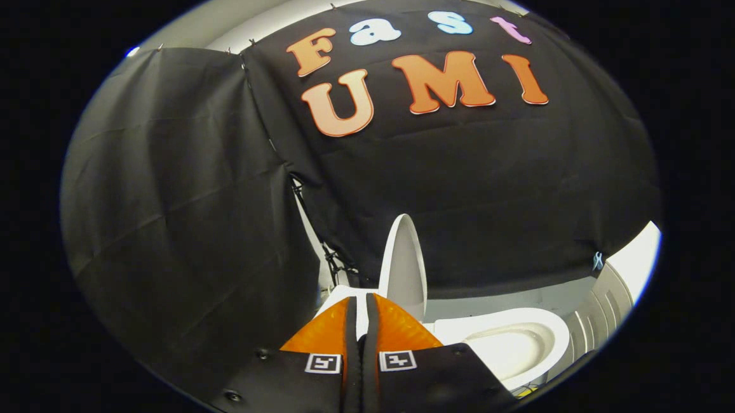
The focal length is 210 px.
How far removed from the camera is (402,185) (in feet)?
3.287

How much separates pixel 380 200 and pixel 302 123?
66.0 centimetres

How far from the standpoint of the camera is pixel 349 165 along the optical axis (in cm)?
105.6

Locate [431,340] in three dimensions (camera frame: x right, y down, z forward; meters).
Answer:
(0.032, 0.076, 0.079)

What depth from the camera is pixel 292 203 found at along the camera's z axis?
1.166 metres

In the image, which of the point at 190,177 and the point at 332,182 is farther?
the point at 332,182

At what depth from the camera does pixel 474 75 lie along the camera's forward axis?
0.635 metres

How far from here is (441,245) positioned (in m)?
1.065

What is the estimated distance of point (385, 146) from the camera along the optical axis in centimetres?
93.6

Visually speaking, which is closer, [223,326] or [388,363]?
[388,363]

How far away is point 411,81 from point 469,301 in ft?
4.859

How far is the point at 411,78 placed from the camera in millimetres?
738

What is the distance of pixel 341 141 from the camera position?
101.3cm

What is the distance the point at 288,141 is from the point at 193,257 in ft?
2.837

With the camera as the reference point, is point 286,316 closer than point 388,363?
No

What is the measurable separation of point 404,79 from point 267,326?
1.432 metres

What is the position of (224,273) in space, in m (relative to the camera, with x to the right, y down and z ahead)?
(-0.563, 0.300, 0.639)

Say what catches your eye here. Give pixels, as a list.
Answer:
- bowl (511, 344)
- toilet lid (404, 266)
